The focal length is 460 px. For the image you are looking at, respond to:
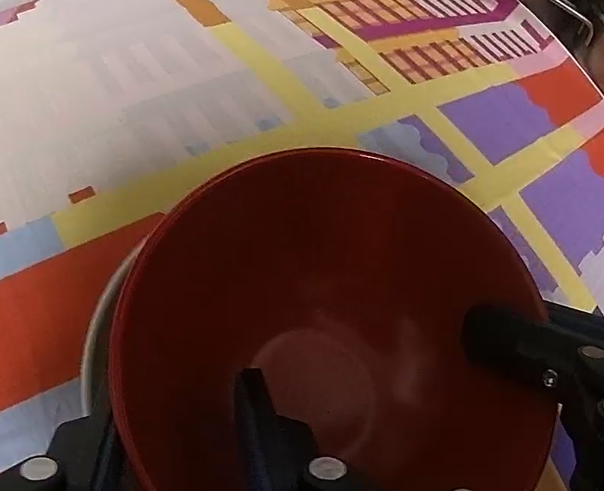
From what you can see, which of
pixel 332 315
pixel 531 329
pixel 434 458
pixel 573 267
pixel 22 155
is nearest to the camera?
pixel 531 329

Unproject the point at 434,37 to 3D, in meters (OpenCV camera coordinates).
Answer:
(0.126, -0.180, 0.370)

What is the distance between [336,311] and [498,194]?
18.0cm

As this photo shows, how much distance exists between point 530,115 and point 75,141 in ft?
1.129

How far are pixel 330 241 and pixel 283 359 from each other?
0.134 ft

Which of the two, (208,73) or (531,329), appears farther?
(208,73)

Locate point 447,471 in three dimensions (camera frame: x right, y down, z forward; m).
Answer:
(0.048, 0.066, 0.123)

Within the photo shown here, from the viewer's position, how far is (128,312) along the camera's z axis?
95mm

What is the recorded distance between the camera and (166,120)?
0.802 feet

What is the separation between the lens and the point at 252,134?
253mm

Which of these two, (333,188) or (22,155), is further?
(22,155)

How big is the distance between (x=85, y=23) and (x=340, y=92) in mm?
184

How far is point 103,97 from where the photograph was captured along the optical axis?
244 millimetres

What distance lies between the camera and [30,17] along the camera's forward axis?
0.861 ft

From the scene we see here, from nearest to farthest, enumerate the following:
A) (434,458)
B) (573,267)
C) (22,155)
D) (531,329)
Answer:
(531,329) → (434,458) → (22,155) → (573,267)

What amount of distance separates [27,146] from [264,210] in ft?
0.543

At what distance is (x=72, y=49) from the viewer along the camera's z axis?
0.260 metres

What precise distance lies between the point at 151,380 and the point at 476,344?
8.8 centimetres

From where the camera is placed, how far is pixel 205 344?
12.9 cm

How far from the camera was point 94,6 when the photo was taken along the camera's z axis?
11.22 inches

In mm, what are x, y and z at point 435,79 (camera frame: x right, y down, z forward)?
(108, -125, 330)

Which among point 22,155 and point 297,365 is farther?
point 22,155

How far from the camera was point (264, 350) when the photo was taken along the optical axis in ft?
0.478
